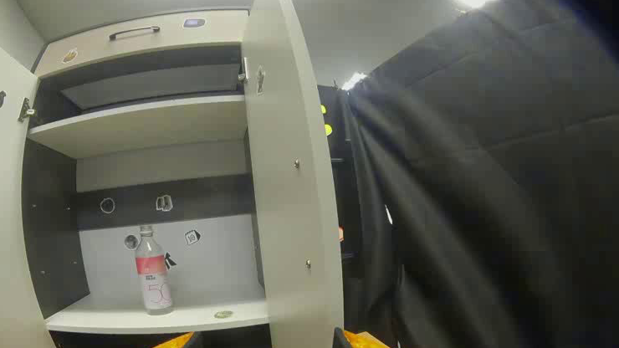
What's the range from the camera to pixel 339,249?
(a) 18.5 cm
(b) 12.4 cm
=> a
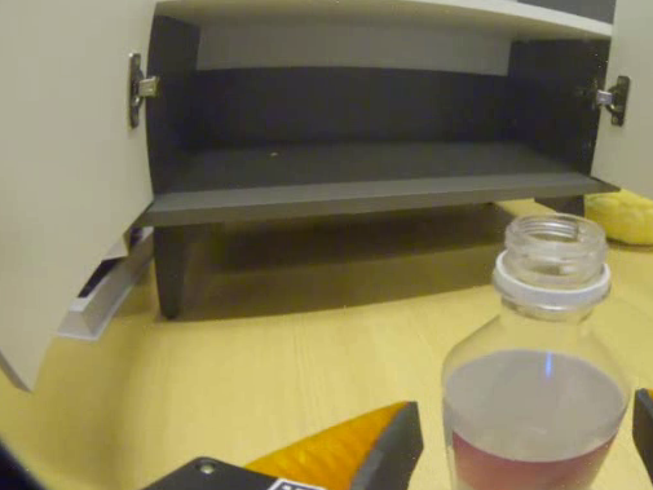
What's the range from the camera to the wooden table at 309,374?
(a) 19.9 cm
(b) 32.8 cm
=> b
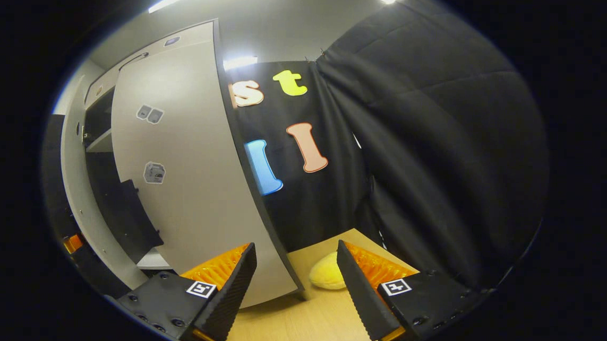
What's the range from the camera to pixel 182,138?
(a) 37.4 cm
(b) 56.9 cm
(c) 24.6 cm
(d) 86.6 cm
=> c
